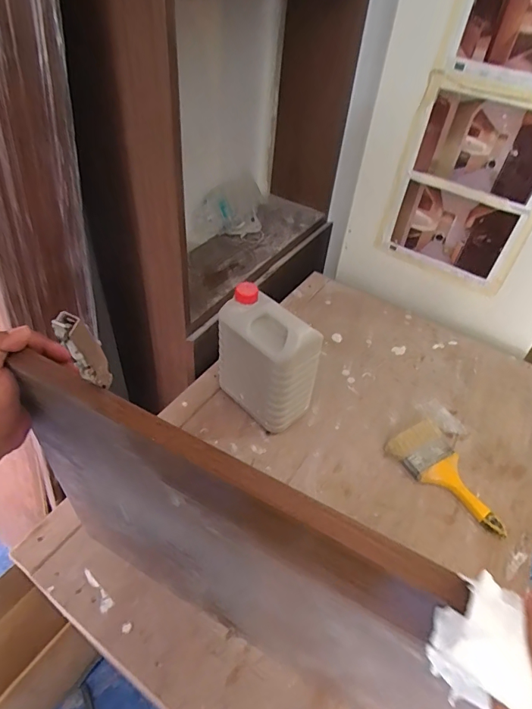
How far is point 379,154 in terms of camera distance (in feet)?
3.43

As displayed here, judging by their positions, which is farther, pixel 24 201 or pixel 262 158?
pixel 262 158

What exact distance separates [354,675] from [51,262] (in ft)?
2.33

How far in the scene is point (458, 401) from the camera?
90.2cm

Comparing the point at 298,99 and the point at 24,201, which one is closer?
the point at 24,201

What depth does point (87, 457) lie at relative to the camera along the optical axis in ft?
1.42

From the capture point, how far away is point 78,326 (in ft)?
1.02

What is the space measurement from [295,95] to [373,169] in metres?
0.39

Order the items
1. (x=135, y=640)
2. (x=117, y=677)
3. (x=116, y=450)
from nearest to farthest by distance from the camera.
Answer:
(x=116, y=450) < (x=135, y=640) < (x=117, y=677)

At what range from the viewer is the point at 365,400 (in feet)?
2.91

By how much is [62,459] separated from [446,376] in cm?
79.1

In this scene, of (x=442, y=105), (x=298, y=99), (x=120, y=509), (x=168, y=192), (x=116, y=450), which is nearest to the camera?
(x=116, y=450)

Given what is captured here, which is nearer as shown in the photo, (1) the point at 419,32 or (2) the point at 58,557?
(2) the point at 58,557

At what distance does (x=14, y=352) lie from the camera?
1.252 ft

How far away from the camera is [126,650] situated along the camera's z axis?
566 mm

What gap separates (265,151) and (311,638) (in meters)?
1.29

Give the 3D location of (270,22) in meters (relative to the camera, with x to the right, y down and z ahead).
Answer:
(0.010, -0.809, 1.049)

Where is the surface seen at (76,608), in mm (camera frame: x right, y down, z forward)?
(-261, 350, 594)

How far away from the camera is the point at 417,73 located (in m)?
0.95

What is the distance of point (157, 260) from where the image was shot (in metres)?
0.90

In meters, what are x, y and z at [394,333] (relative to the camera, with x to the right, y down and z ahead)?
(0.311, -0.050, 1.044)

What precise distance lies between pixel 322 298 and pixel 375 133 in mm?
405

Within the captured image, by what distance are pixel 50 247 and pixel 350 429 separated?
2.018 ft
